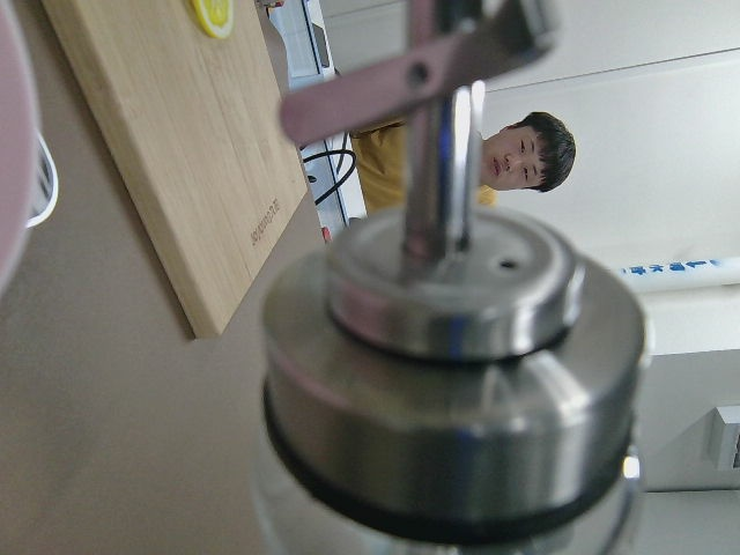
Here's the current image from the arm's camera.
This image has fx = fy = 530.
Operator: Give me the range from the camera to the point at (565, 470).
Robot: 6.4 inches from the camera.
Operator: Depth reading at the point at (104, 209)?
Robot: The point at (104, 209) sits about 10.6 inches away.
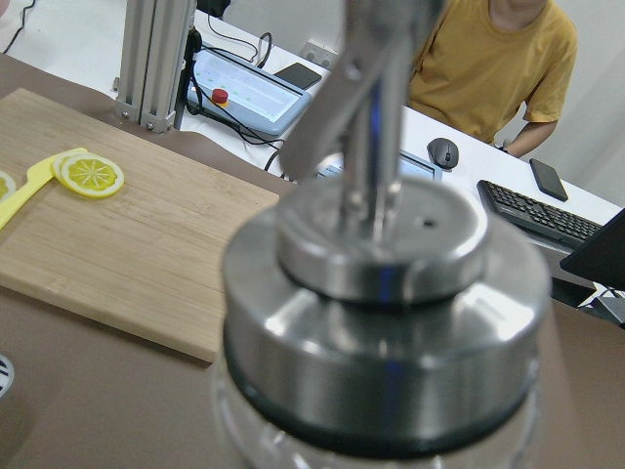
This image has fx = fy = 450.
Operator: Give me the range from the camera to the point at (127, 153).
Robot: 20.2 inches from the camera.
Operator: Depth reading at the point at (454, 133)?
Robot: The point at (454, 133) sits about 47.7 inches away.
